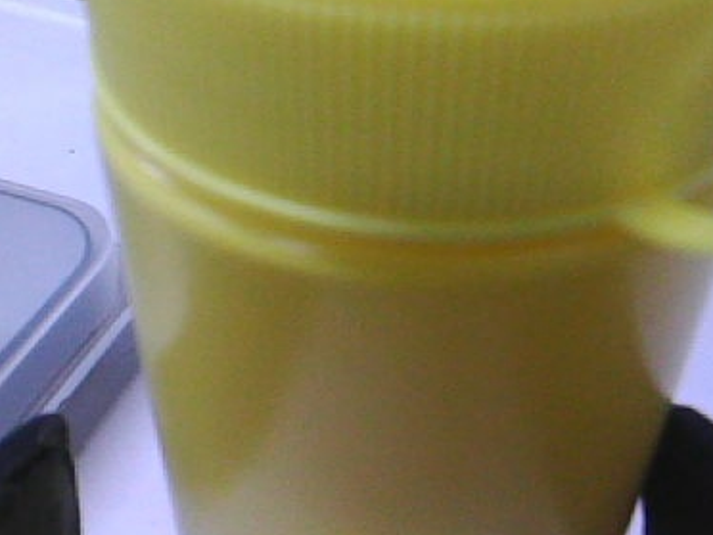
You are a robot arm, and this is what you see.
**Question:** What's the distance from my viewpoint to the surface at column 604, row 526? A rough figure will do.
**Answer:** roughly 11 cm

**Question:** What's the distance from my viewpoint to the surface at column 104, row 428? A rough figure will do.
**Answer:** roughly 24 cm

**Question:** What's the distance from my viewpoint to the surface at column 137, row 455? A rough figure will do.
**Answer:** roughly 23 cm

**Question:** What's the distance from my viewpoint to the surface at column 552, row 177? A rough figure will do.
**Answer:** roughly 8 cm

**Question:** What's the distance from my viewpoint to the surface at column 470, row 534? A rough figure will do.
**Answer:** roughly 10 cm

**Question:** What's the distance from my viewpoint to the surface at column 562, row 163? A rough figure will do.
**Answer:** roughly 8 cm

